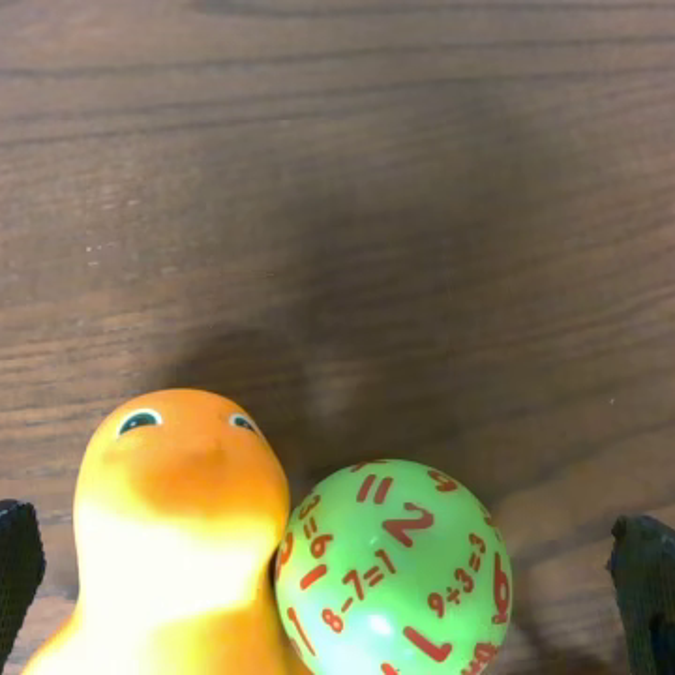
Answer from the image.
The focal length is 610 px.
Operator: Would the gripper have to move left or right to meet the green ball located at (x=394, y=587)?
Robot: right
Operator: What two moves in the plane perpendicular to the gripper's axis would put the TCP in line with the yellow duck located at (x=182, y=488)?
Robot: left by 0.035 meters; down by 0.028 meters
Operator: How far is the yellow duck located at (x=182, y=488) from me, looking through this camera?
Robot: 0.153 meters
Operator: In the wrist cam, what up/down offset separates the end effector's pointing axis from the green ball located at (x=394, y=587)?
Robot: down by 0.043 meters
